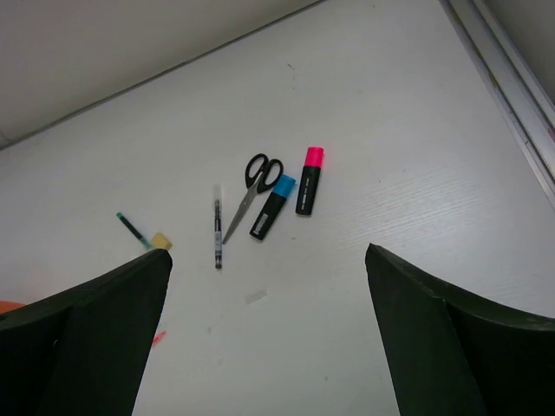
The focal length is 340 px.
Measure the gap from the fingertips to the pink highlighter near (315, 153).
Distance is 38.3 cm.
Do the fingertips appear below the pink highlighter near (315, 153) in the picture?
Yes.
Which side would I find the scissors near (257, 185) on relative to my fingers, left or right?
Left, as far as I can tell.
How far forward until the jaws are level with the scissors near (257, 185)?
Approx. 29.7 cm.
